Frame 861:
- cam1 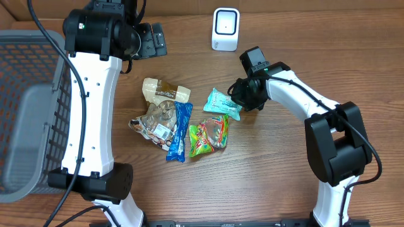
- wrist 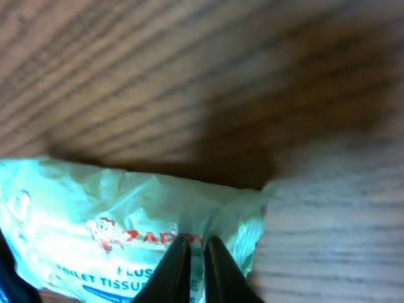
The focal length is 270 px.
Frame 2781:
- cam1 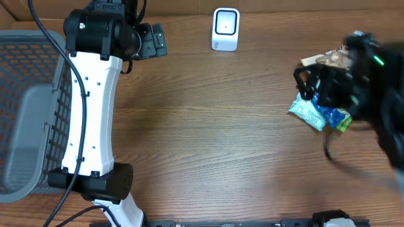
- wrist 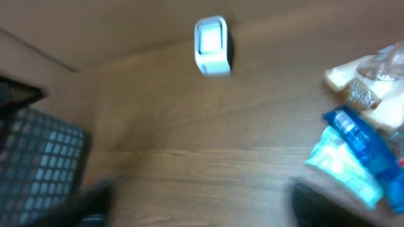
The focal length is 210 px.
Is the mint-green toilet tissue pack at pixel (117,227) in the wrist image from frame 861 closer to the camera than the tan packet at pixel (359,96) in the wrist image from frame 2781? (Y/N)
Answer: Y
